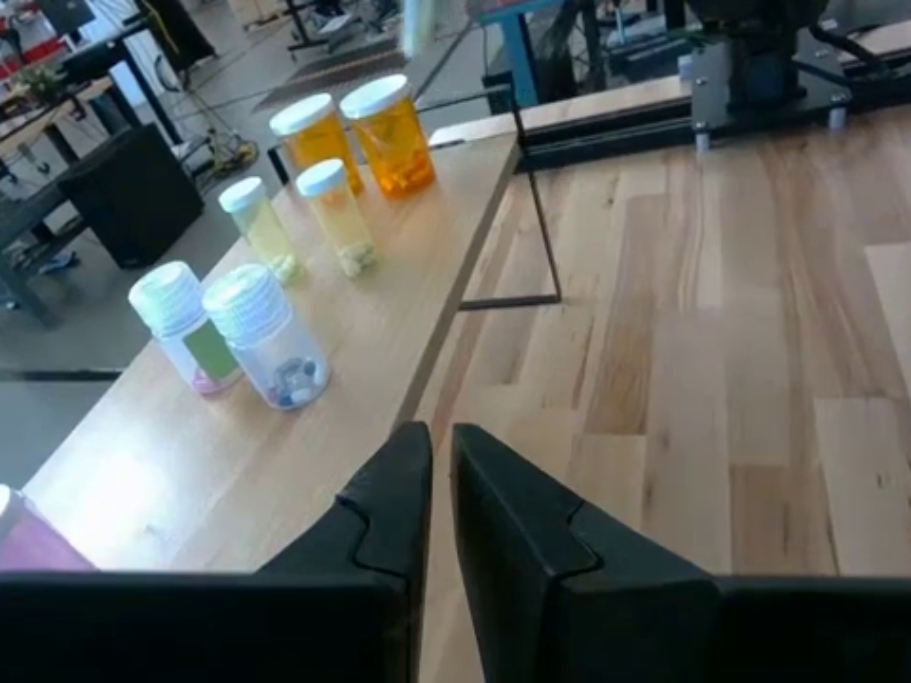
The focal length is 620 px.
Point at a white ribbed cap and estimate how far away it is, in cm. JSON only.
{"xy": [323, 177], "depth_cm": 31.2}
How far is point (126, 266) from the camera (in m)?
3.188
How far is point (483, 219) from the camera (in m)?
0.344
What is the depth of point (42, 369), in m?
2.619
